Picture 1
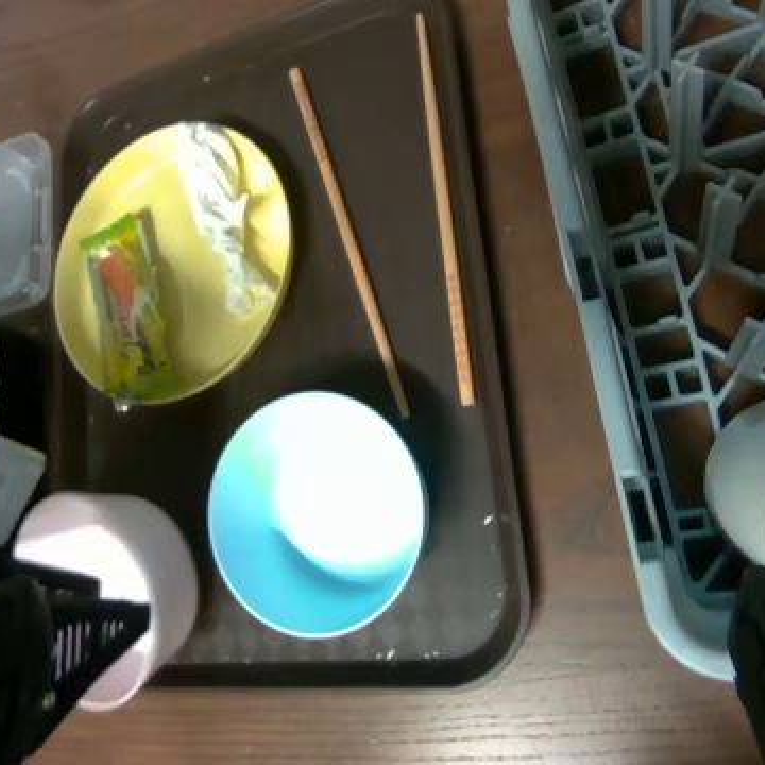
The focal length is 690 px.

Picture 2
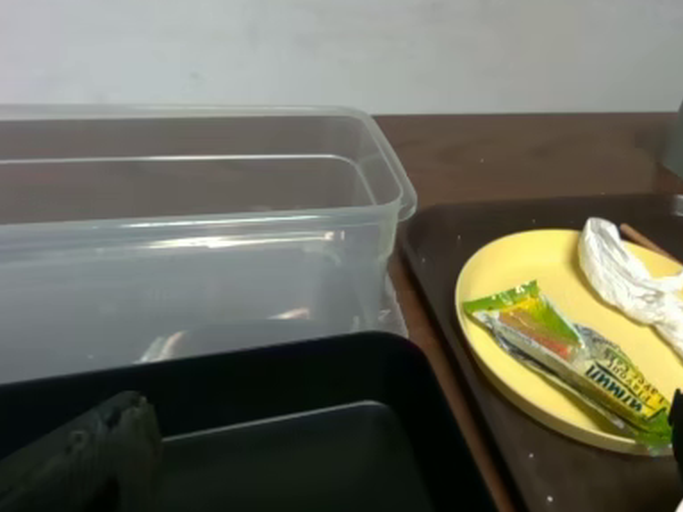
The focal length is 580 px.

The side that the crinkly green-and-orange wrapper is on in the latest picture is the right.
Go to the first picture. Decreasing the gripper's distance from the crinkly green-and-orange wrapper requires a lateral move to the left.
